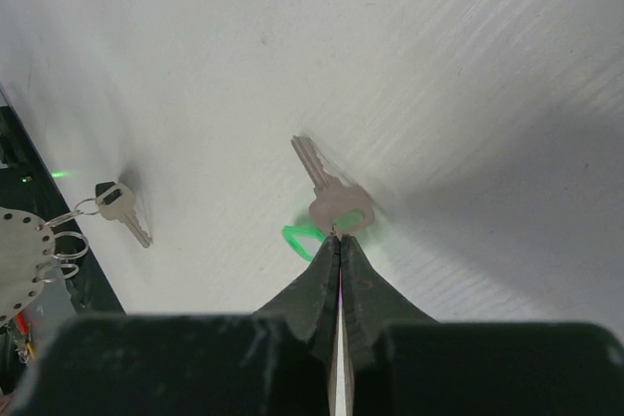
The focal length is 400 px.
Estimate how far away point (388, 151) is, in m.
0.16
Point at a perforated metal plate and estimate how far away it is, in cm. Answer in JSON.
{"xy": [11, 253], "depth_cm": 24.8}
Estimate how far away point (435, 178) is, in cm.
14.9
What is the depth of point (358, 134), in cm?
16.4
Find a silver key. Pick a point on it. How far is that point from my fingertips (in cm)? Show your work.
Where the fingertips would meet: at (340, 244), depth ≈ 14.9 cm
Silver key: at (118, 211), depth ≈ 29.1 cm
Forward = object depth − fingertip depth = 29.1 − 14.9 = 14.2 cm
Right of the fingertips ≈ -16.4 cm
Down from the fingertips ≈ -0.7 cm
Total distance = √(forward² + right² + down²) = √(14.2² + (-16.4)² + (-0.7)²) = 21.7 cm
